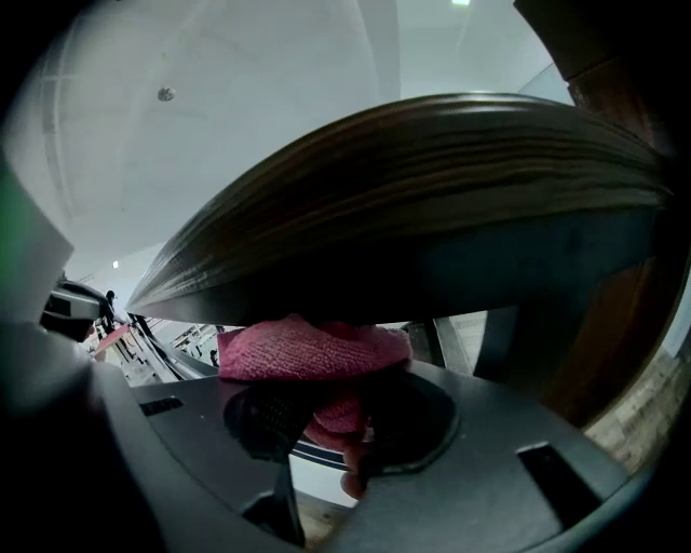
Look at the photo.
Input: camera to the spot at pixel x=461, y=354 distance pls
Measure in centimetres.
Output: 94.9 cm.
